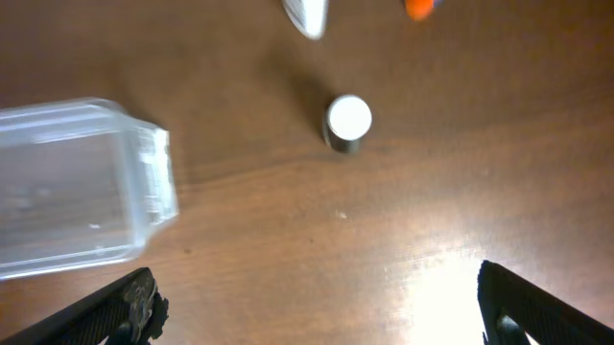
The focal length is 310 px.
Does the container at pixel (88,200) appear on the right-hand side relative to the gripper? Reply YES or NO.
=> NO
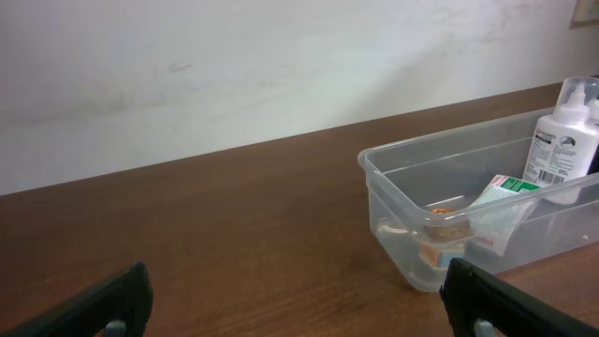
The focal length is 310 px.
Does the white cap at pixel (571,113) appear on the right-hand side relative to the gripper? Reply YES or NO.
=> YES
